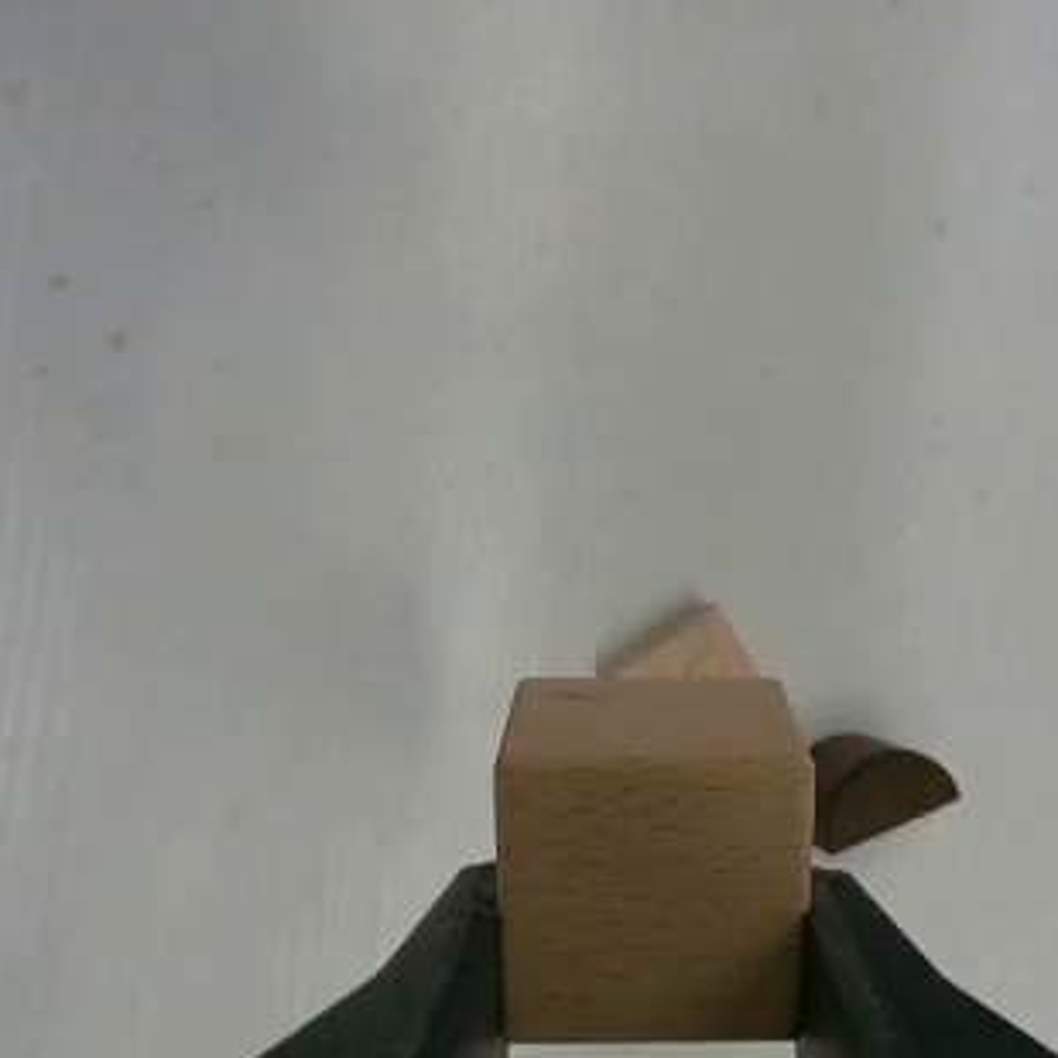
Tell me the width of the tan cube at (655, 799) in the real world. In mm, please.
Approximately 29 mm.

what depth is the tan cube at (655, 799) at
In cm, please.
Approximately 12.7 cm.

